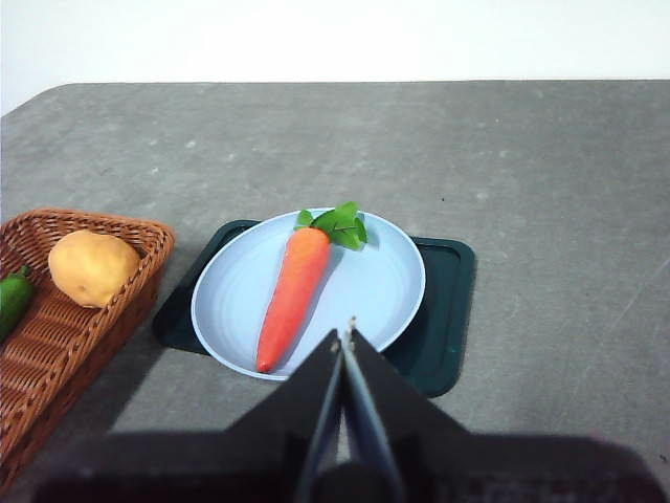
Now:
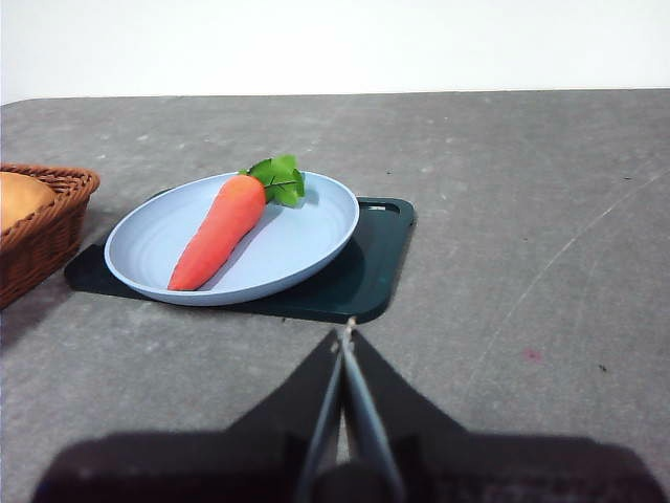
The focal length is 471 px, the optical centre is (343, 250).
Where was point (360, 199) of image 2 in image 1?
[419, 242]
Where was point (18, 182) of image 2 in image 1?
[102, 248]
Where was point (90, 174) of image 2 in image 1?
[165, 231]
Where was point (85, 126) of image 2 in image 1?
[129, 126]
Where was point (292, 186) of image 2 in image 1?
[353, 230]
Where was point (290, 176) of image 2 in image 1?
[352, 222]
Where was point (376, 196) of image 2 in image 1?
[434, 235]
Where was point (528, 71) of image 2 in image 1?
[584, 60]
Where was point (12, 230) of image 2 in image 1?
[108, 307]
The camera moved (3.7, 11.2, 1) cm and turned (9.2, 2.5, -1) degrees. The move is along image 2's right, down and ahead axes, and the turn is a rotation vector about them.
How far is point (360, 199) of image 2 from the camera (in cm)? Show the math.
Same point in image 1: (419, 242)
Lens distortion: small
Without the rotation = (419, 242) rotated by (-9.2, -2.5, 1) degrees = (398, 319)
Disparity in y = 319 - 199 = 120 px
Pixels from centre = 319 - 250 = 69 px
Depth = (focal length · move down - pixels from centre · move ahead) / disparity = (471 · 11.2 - 69 · 1) / 120 = (5275.2 - 69) / 120 = 5206.2 / 120 = 43.4 cm
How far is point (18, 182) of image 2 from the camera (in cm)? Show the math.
Same point in image 1: (102, 248)
Lens distortion: small
Without the rotation = (102, 248) rotated by (-9.2, -2.5, 1) degrees = (72, 321)
Disparity in y = 321 - 182 = 139 px
Pixels from centre = 321 - 250 = 71 px
Depth = (focal length · move down - pixels from centre · move ahead) / disparity = (471 · 11.2 - 71 · 1) / 139 = (5275.2 - 71) / 139 = 5204.2 / 139 = 37.4 cm
